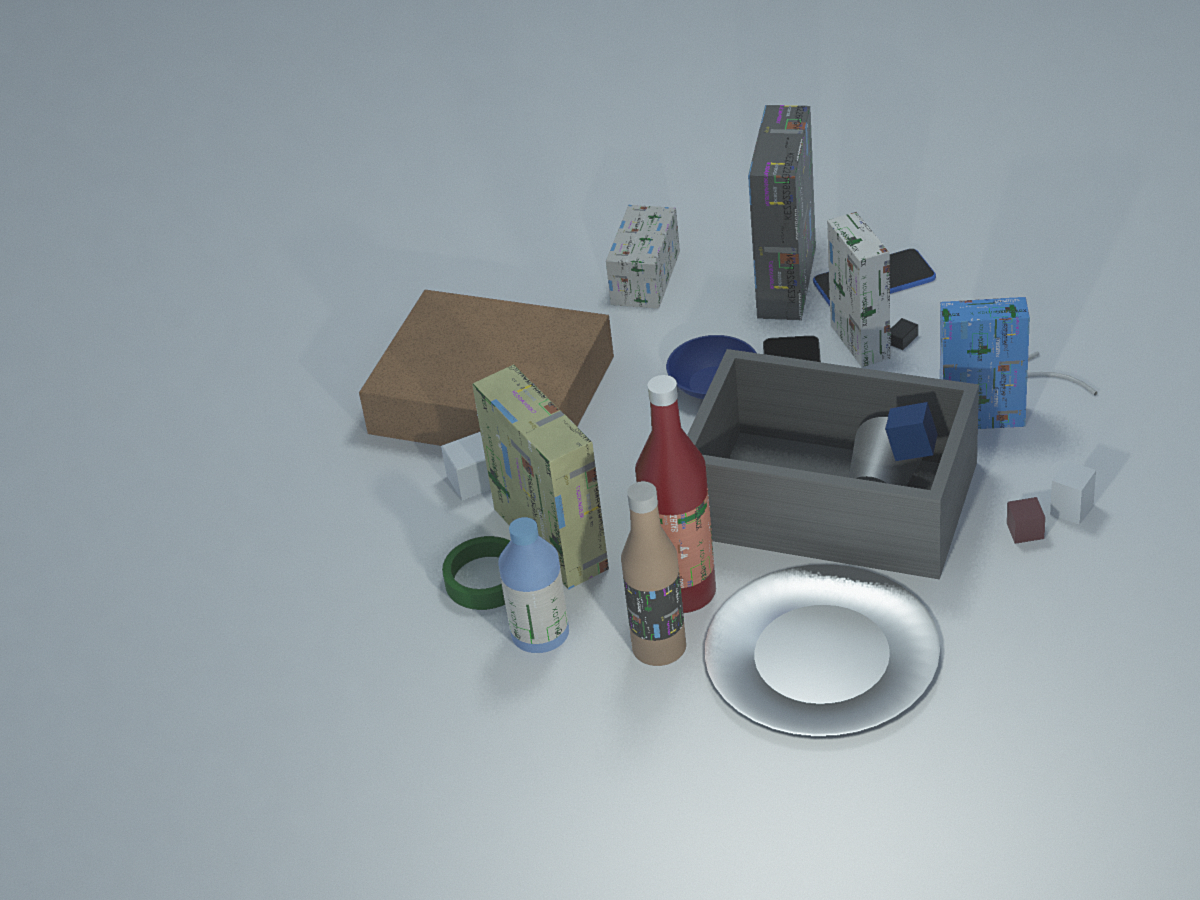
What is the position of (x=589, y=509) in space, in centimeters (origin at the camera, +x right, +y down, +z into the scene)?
(-1.2, 6.6, 244.1)

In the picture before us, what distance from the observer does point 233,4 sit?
11.754 feet

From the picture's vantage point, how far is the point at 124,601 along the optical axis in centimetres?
255.2

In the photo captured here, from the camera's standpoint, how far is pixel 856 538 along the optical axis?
2.452 meters

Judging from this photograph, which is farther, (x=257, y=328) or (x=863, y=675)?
(x=257, y=328)

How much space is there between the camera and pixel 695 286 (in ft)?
9.506

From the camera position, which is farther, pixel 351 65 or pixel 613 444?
pixel 351 65

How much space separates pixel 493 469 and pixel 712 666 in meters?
0.368

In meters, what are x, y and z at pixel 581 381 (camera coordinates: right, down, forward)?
(-0.023, -0.084, 2.695)

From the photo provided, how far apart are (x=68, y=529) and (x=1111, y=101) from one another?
61.59 inches

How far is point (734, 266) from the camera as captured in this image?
2.922 m

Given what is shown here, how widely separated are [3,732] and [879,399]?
41.58 inches

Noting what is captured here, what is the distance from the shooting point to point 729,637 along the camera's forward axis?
2.400 metres

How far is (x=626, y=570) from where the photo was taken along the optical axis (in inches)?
91.15

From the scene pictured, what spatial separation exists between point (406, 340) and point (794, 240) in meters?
0.501

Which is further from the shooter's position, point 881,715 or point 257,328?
point 257,328

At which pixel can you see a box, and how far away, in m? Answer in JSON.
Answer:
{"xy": [782, 211], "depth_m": 2.713}

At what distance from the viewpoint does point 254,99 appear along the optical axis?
11.009 feet
